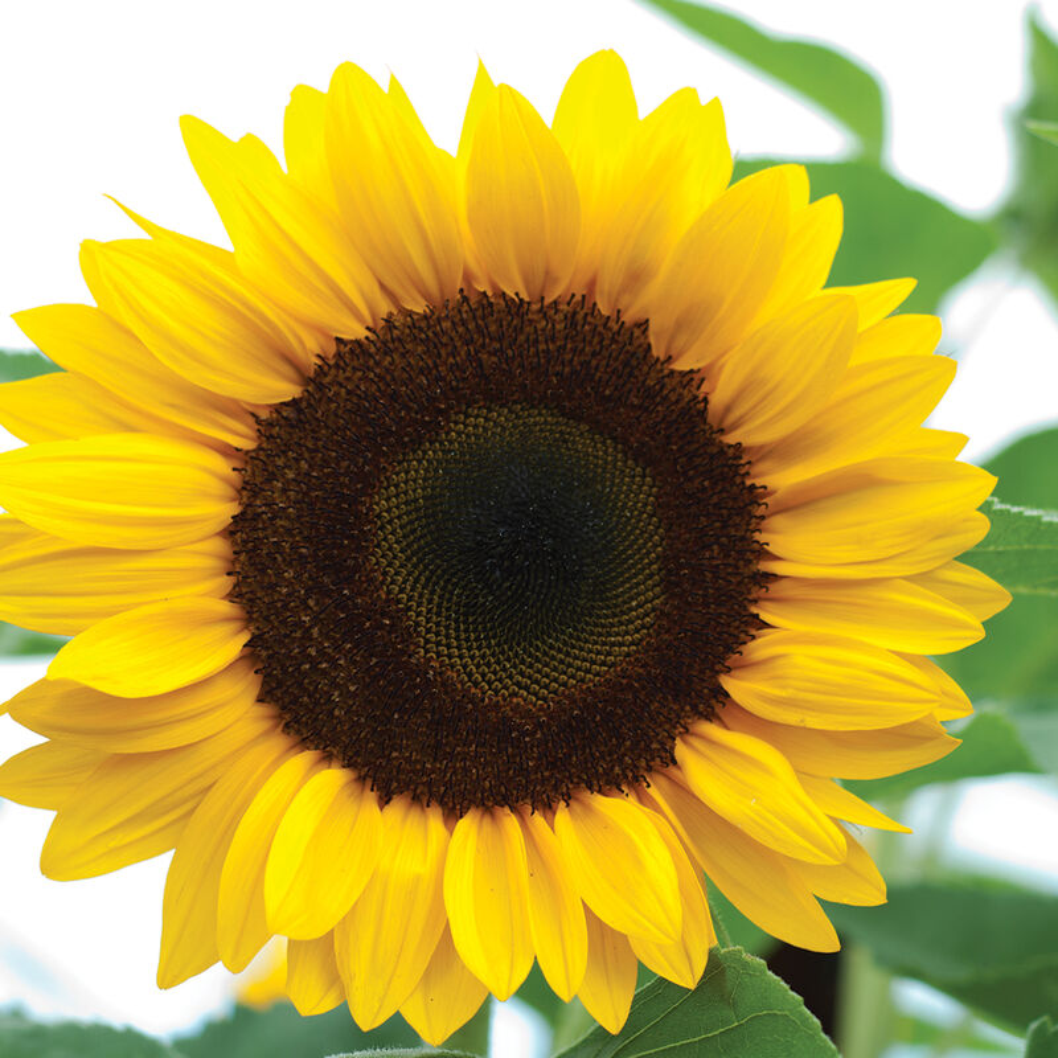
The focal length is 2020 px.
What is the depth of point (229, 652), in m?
0.298
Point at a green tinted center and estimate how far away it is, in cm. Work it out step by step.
Location: (523, 550)
Endpoints: (427, 442), (620, 659)
Size in the image = √((620 - 427)² + (659 - 442)²) = 290 px
Real size ≈ 4.4 cm
Depth = focal length · real size / size in the image = 2020 · 4.4 / 290 = 30.6 cm
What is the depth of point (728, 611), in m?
0.305
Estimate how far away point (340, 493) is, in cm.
30.2
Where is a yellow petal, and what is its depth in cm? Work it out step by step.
Location: (210, 856)
Endpoints: (160, 985), (269, 710)
Size in the image = √((269 - 160)² + (985 - 710)²) = 296 px
Real size ≈ 4.2 cm
Depth = focal length · real size / size in the image = 2020 · 4.2 / 296 = 28.7 cm
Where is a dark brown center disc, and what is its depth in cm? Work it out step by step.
Location: (497, 553)
Endpoints: (236, 597), (755, 509)
Size in the image = √((755 - 236)² + (597 - 509)²) = 526 px
Real size ≈ 7.9 cm
Depth = focal length · real size / size in the image = 2020 · 7.9 / 526 = 30.3 cm
